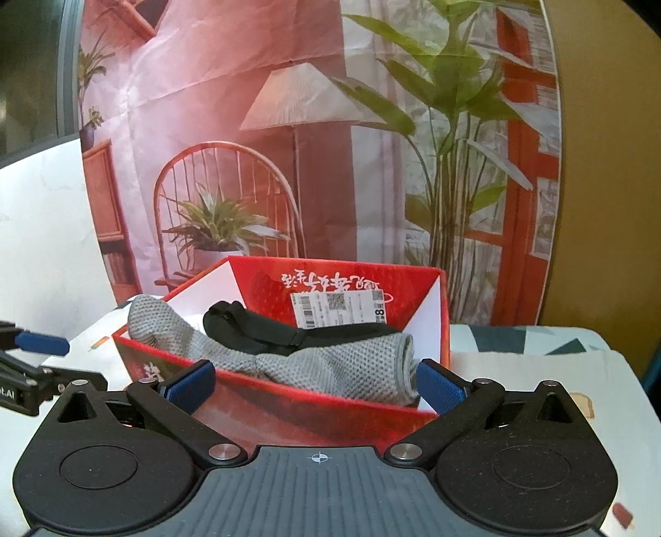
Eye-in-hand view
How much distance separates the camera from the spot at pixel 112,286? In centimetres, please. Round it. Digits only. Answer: 89
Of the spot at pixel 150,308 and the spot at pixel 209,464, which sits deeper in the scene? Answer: spot at pixel 150,308
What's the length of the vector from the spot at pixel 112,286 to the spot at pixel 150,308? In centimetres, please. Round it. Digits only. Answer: 85
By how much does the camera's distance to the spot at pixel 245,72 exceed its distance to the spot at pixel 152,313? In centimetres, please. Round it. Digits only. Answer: 24
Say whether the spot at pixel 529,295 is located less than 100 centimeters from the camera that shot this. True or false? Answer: true
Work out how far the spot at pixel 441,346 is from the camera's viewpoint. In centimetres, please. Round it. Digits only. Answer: 22
